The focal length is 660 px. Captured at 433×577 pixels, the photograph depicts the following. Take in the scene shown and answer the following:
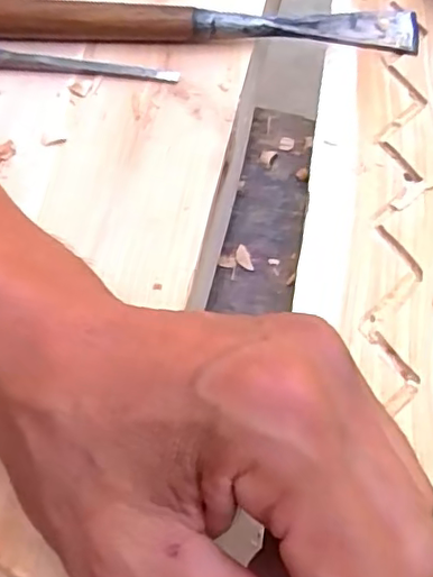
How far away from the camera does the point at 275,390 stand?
0.15 metres

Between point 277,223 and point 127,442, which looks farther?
point 277,223

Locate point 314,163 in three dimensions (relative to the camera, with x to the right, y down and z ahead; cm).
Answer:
(4.2, -5.3, 27.5)

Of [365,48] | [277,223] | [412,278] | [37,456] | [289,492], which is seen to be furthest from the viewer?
[277,223]

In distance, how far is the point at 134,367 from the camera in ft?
0.56

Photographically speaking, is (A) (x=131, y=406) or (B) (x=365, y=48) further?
(B) (x=365, y=48)

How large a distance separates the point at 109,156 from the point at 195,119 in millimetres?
42

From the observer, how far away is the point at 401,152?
0.895ft

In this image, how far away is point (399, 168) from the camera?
10.58 inches

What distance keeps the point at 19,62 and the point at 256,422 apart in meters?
0.24

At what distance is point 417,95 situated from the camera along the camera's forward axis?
0.29m

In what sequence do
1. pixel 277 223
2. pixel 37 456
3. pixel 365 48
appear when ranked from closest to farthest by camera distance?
pixel 37 456, pixel 365 48, pixel 277 223

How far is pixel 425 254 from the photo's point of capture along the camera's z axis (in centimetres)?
25.0

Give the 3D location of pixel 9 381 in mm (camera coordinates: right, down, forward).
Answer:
(-54, 24, 183)

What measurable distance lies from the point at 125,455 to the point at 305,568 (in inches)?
1.91

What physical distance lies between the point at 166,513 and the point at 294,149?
0.25 meters

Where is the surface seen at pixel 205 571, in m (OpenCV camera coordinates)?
(-0.002, 0.067, 0.162)

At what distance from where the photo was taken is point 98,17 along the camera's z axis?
0.32m

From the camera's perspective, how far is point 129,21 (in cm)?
31.4

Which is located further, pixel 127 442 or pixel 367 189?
pixel 367 189

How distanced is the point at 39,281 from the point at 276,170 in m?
0.19

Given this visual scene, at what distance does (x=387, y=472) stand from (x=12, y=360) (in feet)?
0.34

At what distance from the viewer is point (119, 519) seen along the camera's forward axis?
0.523ft
